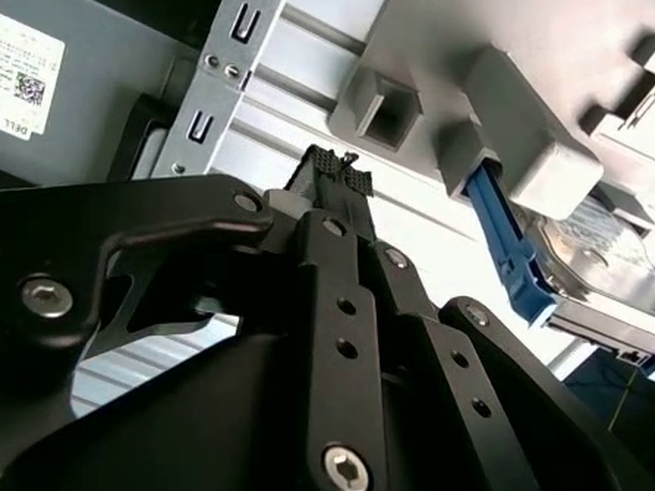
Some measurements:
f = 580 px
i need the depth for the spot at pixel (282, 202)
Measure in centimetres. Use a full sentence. The distance between the lens and the spot at pixel (282, 202) is 13.8 centimeters.
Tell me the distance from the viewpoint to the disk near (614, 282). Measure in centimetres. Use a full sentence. The distance between the camera and the disk near (614, 282) comes out to 27.6 centimeters.
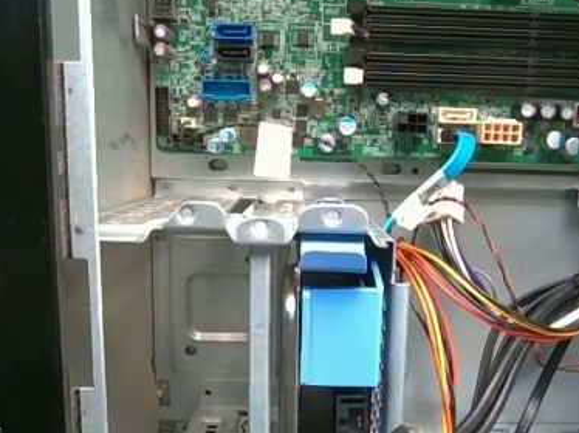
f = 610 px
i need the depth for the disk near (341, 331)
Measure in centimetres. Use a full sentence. The distance between the lens and the disk near (341, 331) is 15.9 centimeters.
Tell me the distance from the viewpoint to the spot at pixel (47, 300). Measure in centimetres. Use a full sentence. The distance between the camera and the spot at pixel (47, 300) comes out to 14.2 centimeters.
